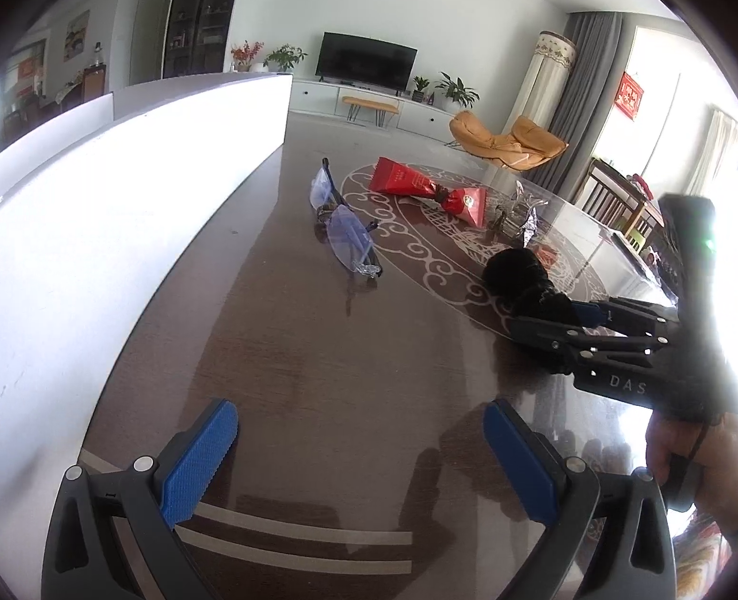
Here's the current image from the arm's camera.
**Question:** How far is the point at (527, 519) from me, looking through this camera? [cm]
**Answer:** Measured from the camera, the point at (527, 519) is 9.7 cm away.

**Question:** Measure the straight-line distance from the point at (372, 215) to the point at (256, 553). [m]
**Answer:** The straight-line distance between the point at (372, 215) and the point at (256, 553) is 0.240 m.

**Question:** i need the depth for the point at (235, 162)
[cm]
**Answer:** The distance from the camera to the point at (235, 162) is 21.0 cm.

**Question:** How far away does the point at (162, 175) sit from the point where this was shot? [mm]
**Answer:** The point at (162, 175) is at a depth of 116 mm.

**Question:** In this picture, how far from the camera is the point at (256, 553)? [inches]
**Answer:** The camera sees the point at (256, 553) at a depth of 2.8 in.

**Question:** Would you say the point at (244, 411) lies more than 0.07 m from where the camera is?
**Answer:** Yep.

